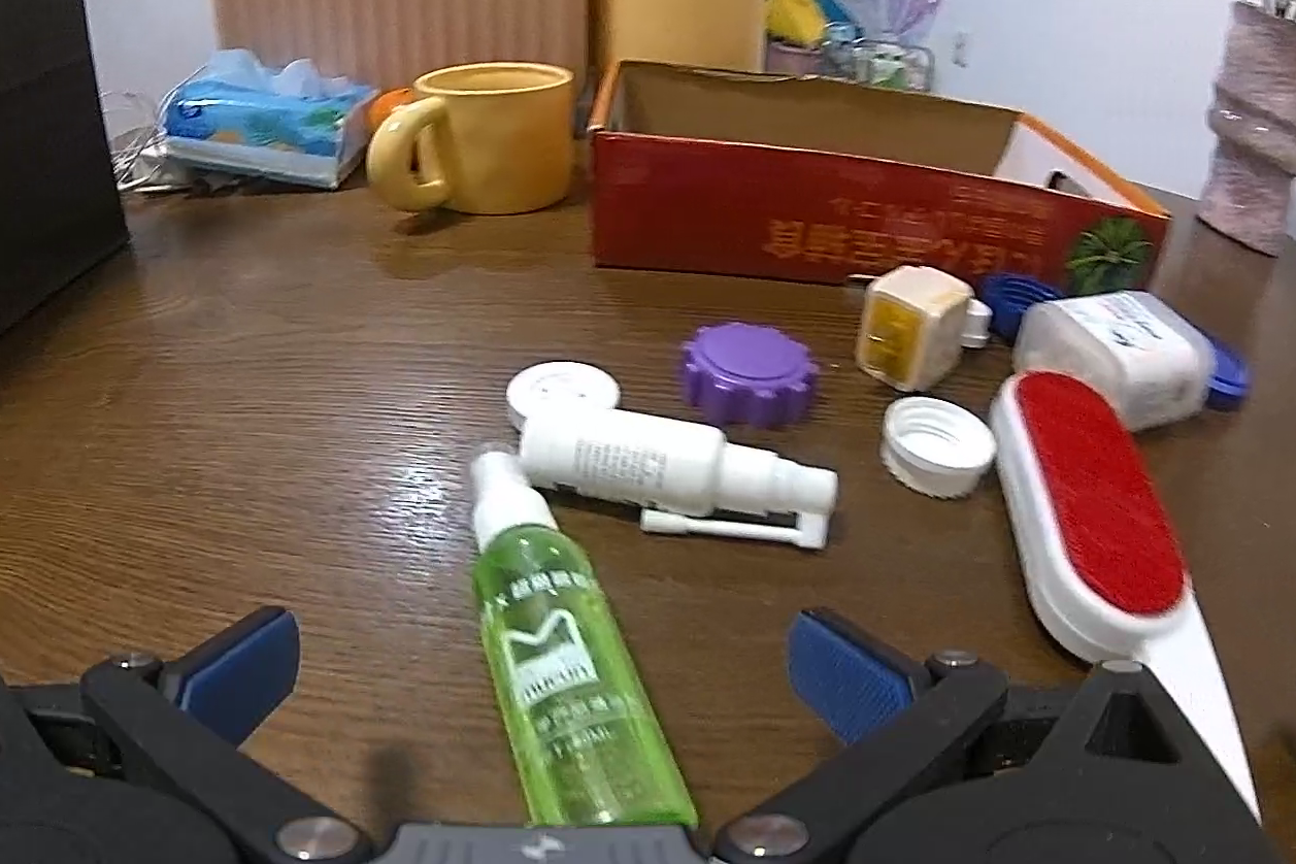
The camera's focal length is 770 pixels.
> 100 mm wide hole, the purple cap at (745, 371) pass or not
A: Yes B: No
A
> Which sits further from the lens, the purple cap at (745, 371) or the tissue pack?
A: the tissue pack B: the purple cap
A
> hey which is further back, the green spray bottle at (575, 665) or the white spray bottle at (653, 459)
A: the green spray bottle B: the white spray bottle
B
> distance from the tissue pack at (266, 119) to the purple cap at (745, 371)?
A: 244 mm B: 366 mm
B
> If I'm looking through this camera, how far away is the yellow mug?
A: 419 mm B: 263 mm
A
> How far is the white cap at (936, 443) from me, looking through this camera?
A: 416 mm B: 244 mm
B
